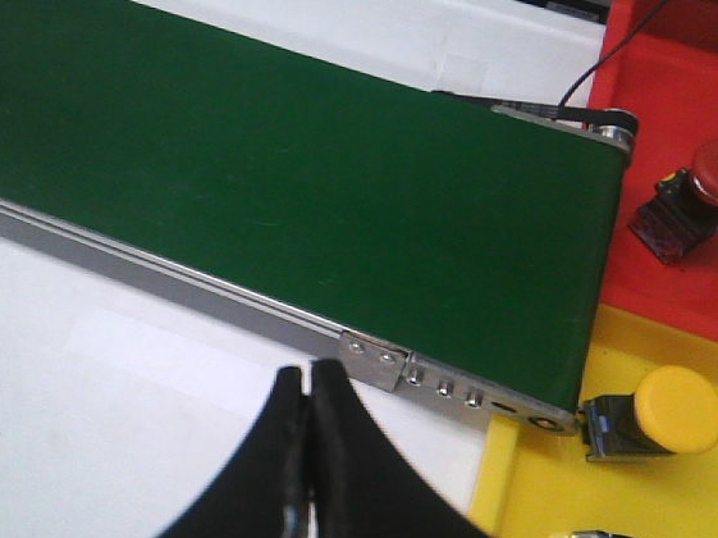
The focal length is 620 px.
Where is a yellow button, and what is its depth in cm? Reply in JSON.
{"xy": [676, 400], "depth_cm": 27.3}
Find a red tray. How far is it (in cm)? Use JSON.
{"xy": [662, 77], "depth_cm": 44.4}
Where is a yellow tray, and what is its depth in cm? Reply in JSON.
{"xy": [540, 492], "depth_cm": 32.9}
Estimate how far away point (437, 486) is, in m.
0.333
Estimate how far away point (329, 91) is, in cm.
35.7
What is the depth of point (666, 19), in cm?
44.1
